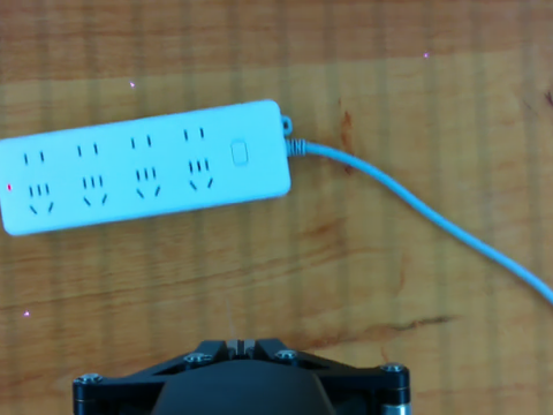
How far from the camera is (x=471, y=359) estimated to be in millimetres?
440

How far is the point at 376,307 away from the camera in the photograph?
43.7 centimetres

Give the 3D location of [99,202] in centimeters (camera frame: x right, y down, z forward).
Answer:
(-13.8, -0.4, 39.9)

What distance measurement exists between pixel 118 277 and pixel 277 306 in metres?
0.135

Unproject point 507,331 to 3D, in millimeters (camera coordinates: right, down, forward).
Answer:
(190, 102, 442)

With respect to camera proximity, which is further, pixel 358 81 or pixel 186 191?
pixel 358 81

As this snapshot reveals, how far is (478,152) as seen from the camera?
44.3 centimetres

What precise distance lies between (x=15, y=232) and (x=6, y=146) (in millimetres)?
67

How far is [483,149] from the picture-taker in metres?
0.443

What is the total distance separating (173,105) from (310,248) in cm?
16.5

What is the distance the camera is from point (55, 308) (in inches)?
16.66

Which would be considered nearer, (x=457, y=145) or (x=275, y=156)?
(x=275, y=156)

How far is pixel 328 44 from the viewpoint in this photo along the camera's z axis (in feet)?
1.435

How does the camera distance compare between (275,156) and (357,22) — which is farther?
(357,22)

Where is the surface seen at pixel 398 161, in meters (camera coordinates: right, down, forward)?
(0.101, -0.038, 0.440)

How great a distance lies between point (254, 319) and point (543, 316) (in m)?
0.238

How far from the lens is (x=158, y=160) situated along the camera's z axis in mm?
402

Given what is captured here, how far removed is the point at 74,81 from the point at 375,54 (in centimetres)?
25.1

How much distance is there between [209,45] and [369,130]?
15.1cm

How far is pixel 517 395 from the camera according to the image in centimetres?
44.1

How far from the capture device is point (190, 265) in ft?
1.410
